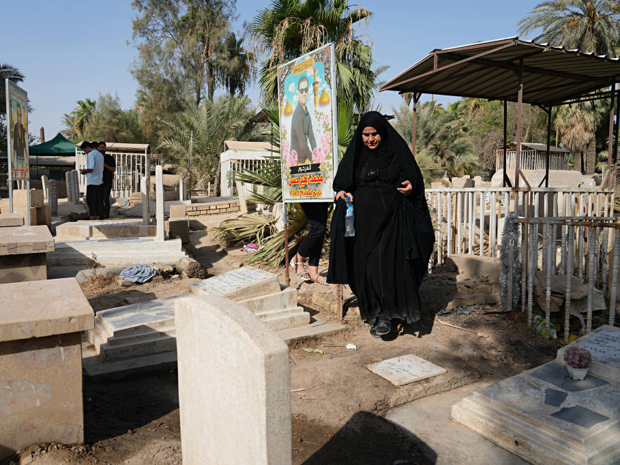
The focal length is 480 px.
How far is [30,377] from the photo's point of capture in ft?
7.55

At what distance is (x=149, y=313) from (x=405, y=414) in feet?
8.12

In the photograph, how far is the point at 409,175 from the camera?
4.28 metres

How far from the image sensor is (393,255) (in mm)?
4342

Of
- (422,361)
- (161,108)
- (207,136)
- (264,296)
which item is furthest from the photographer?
(161,108)

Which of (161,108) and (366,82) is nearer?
(366,82)

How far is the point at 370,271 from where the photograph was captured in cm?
440

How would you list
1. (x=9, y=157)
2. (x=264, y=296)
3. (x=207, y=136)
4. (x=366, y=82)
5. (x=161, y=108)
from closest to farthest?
(x=264, y=296)
(x=9, y=157)
(x=366, y=82)
(x=207, y=136)
(x=161, y=108)

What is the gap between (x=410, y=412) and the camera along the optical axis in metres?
3.19

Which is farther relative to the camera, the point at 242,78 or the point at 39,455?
the point at 242,78

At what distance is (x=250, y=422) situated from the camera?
58.2 inches

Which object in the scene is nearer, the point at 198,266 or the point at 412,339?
the point at 412,339

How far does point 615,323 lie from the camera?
14.9 feet

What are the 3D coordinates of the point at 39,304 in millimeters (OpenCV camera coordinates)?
(-1412, 376, 2489)

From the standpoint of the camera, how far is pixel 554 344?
14.1 feet

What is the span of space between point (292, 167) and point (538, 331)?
3.05 m

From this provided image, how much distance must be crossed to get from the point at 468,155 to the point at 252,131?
44.9 feet

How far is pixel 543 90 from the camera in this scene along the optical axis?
8.80 meters

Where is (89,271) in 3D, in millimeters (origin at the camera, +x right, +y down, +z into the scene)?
(-3115, 553, 6718)

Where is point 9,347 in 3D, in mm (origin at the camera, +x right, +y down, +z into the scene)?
(-1421, 543, 2249)

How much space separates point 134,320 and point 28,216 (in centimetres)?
392

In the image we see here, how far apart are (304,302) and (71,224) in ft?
17.5

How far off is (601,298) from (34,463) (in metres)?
4.68
